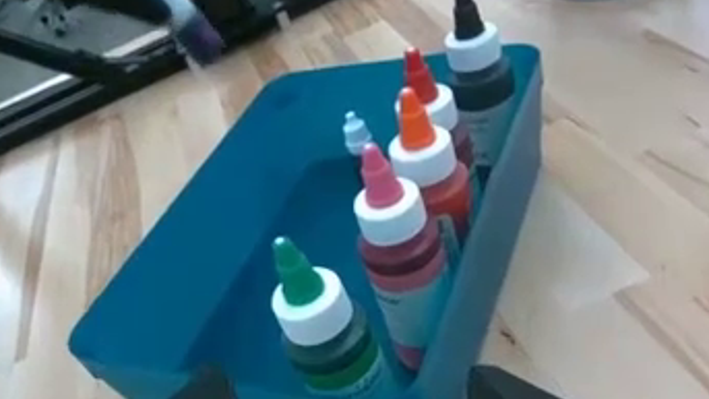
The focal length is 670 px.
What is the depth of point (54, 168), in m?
0.678
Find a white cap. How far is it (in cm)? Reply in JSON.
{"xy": [313, 323], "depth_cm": 24.2}
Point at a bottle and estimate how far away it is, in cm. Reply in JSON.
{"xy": [404, 259], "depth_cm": 27.4}
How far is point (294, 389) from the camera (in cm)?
35.0
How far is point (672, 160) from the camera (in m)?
0.370
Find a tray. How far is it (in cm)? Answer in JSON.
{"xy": [178, 315], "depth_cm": 39.6}
